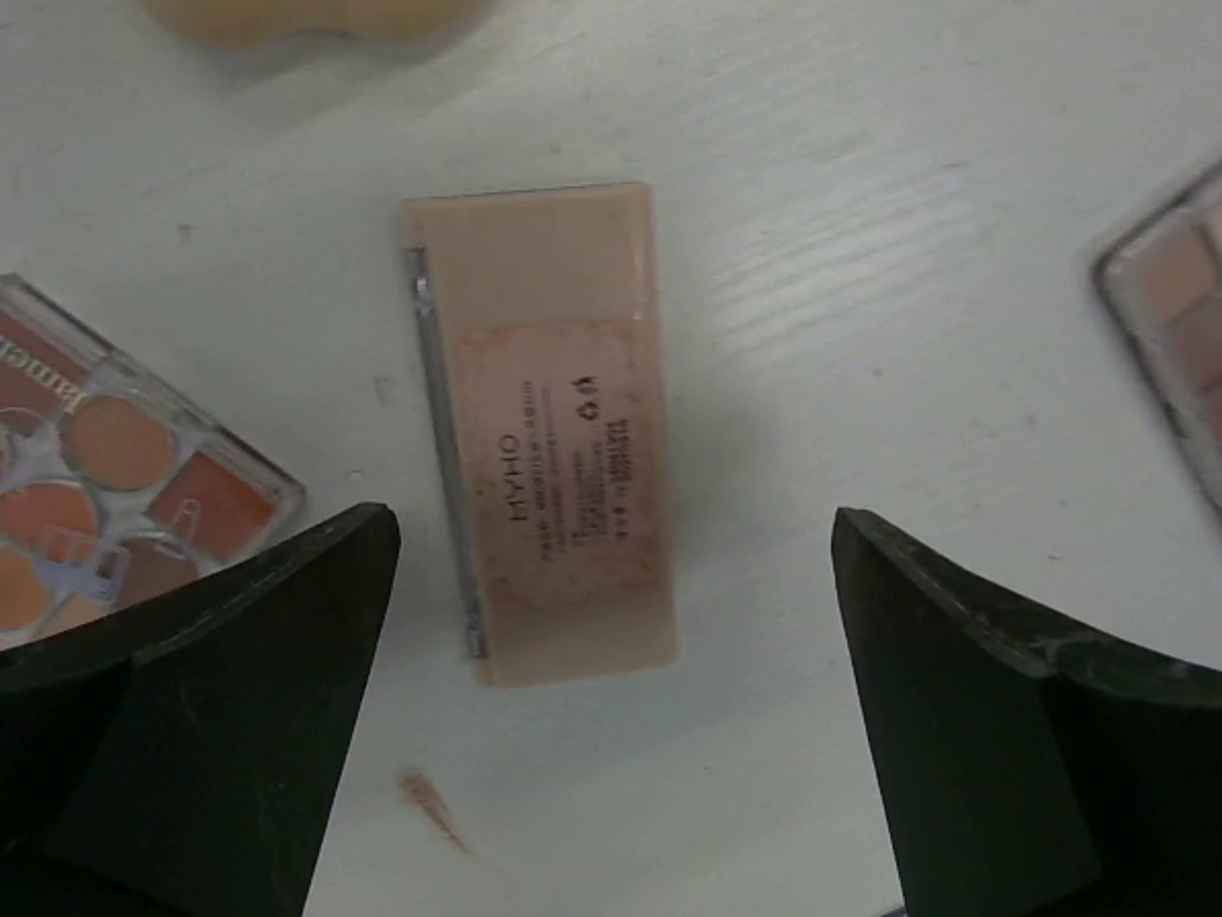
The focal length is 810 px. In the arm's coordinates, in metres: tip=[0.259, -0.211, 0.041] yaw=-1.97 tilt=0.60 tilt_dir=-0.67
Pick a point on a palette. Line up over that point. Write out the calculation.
Palette: at (134, 498)
Going straight down, the gripper lands at: (599, 490)
Offset right in the image: about -0.092 m
Offset up in the image: about 0.001 m
Image right, in the arm's axes = (cos(yaw), sin(yaw)) = (cos(-1.97), sin(-1.97)) = (-0.389, -0.921)
Image up, in the arm's axes = (-sin(yaw), cos(yaw)) = (0.921, -0.389)
Move = offset right * image right + offset up * image up = -0.092 * (-0.389, -0.921) + 0.001 * (0.921, -0.389) = (0.037, 0.084) m
New position = tip + move = (0.259, -0.211) + (0.037, 0.084) = (0.296, -0.127) m
Distance to move = sqrt(0.037^2 + 0.084^2) = 0.092 m
Lined up before moving (within 0.02 m)? 0.092 >= 0.02, so no
